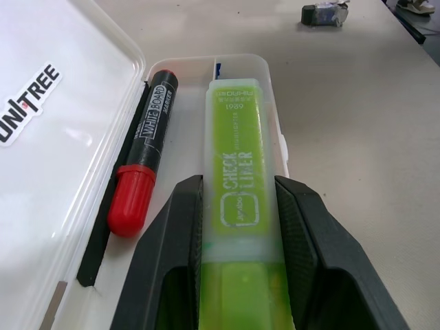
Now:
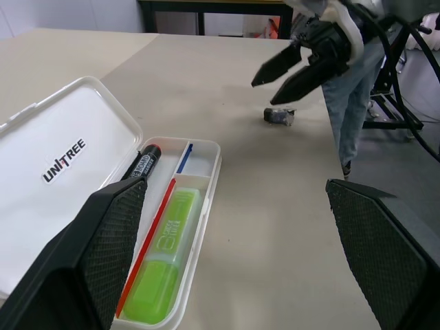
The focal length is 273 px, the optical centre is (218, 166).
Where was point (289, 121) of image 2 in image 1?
[341, 18]
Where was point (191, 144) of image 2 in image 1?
[218, 64]
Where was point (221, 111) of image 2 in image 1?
[240, 21]
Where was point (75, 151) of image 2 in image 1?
[45, 85]
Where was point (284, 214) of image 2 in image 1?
[388, 143]
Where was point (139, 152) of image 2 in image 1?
[147, 82]
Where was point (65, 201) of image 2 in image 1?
[45, 171]
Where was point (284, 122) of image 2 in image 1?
[334, 22]
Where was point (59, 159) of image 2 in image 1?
[17, 100]
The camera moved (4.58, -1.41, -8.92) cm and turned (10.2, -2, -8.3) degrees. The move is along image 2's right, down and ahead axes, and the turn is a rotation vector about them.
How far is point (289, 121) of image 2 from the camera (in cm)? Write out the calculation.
Match in image 1: (341, 18)
Lens distortion: small
Without the rotation = (341, 18) rotated by (-10.2, 2, 8.3) degrees = (359, 92)
Disparity in x = 359 - 289 = 70 px
Pixels from centre = 359 - 218 = 141 px
Depth = (focal length * move right - pixels from centre * move ahead) / disparity = (273 * 4.58 - 141 * (-8.92)) / 70 = (1250.34 - (-1257.72)) / 70 = 2508.06 / 70 = 35.8 cm
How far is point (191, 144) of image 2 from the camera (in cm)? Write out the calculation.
Match in image 1: (218, 64)
Lens distortion: small
Without the rotation = (218, 64) rotated by (-10.2, 2, 8.3) degrees = (238, 118)
Disparity in x = 238 - 191 = 47 px
Pixels from centre = 238 - 218 = 20 px
Depth = (focal length * move right - pixels from centre * move ahead) / disparity = (273 * 4.58 - 20 * (-8.92)) / 47 = (1250.34 - (-178.4)) / 47 = 1428.74 / 47 = 30.4 cm
